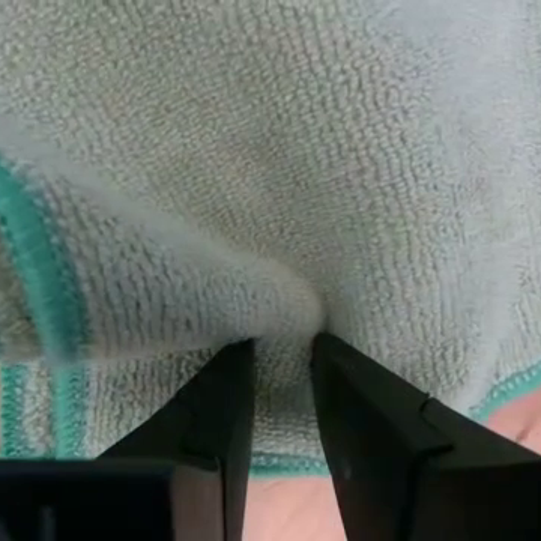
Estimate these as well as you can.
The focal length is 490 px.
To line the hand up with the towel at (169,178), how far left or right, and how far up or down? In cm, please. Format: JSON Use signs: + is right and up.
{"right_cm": -2.2, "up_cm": 4.1}
